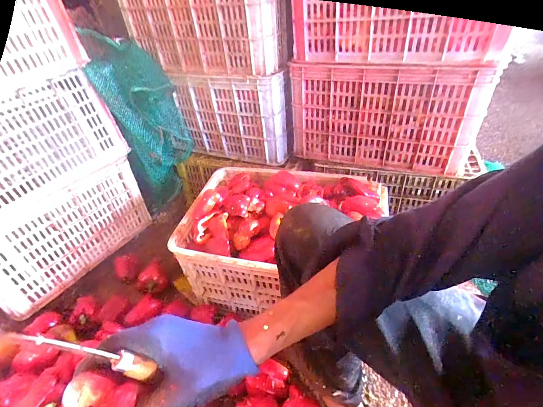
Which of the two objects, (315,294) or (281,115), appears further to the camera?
(281,115)

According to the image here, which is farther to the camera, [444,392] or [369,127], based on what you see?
[369,127]

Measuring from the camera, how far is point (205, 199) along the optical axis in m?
0.778

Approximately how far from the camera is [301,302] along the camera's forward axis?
1.027 ft

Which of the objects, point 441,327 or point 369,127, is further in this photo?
point 369,127

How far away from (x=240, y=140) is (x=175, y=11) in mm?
404

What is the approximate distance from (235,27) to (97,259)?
86.8cm

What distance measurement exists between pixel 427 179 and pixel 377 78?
0.335 metres

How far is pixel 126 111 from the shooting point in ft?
3.115

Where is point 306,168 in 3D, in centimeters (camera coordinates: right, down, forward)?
(11.7, -11.7, 100.4)

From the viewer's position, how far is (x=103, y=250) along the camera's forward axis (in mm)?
1038

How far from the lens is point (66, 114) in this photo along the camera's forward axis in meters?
0.851

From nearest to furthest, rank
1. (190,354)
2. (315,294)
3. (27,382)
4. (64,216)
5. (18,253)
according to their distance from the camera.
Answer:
1. (190,354)
2. (315,294)
3. (27,382)
4. (18,253)
5. (64,216)

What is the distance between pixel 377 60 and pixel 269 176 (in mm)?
421

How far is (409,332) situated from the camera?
374 millimetres

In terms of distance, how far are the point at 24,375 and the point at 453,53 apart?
1191 mm

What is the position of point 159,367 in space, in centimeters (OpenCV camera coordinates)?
(-10.1, 14.8, 26.7)

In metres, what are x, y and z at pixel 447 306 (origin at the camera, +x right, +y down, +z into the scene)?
(0.230, 0.134, 0.388)

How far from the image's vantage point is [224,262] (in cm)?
67.5

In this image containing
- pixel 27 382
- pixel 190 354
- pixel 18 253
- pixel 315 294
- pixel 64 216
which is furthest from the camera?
pixel 64 216

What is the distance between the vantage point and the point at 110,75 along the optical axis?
34.89 inches

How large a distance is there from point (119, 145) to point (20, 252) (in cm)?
42.8

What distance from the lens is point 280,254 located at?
1.455 feet
